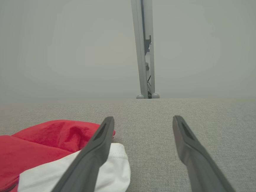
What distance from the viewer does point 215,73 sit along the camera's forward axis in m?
0.621

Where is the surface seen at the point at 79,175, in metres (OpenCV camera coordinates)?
(-0.020, 0.033, 0.060)

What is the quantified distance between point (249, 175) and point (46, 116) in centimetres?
43.4

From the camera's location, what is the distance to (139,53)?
25.32 inches

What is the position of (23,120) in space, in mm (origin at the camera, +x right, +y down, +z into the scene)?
(-261, 64, 381)

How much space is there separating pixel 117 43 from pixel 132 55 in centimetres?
8.0

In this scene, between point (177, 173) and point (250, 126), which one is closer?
point (177, 173)

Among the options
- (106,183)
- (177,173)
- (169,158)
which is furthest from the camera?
(169,158)

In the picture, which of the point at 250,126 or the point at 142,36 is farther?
the point at 142,36

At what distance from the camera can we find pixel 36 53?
0.710m

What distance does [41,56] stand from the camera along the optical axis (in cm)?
71.4

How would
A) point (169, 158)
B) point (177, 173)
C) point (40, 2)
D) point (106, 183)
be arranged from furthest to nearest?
point (40, 2)
point (169, 158)
point (177, 173)
point (106, 183)

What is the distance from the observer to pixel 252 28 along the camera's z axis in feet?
1.710

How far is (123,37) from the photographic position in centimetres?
62.2

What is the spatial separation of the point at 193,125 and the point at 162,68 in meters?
0.424

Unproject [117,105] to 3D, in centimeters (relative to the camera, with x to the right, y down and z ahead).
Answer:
(-2.9, 2.5, 40.3)

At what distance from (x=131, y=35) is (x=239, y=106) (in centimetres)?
47.0

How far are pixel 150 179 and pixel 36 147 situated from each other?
0.532 feet

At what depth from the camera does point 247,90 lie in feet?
2.057

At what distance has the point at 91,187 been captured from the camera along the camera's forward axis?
0.064 meters

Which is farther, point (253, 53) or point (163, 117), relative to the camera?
point (253, 53)

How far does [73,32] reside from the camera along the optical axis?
25.34 inches

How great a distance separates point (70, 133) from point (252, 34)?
711 millimetres
